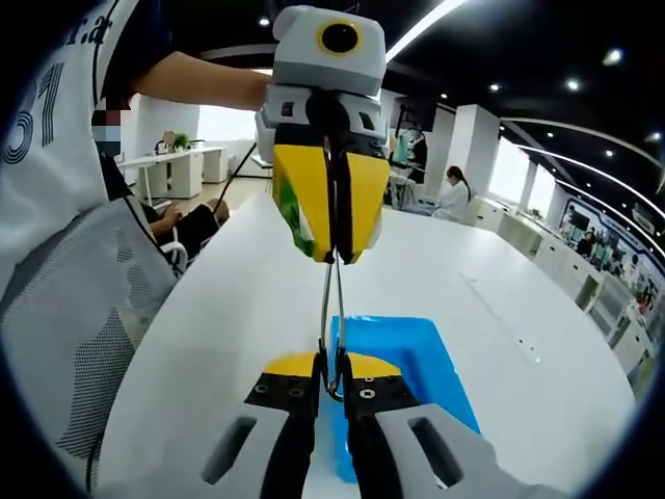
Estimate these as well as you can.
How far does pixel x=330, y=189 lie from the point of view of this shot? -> 0.09 meters
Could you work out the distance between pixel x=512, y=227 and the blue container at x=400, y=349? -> 3.00 meters
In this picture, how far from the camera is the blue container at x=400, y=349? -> 0.25 meters
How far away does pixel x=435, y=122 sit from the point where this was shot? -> 3.52 meters
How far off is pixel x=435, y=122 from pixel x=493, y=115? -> 1.25 meters
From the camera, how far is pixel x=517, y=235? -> 2.13 meters
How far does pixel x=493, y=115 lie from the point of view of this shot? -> 2.70 meters
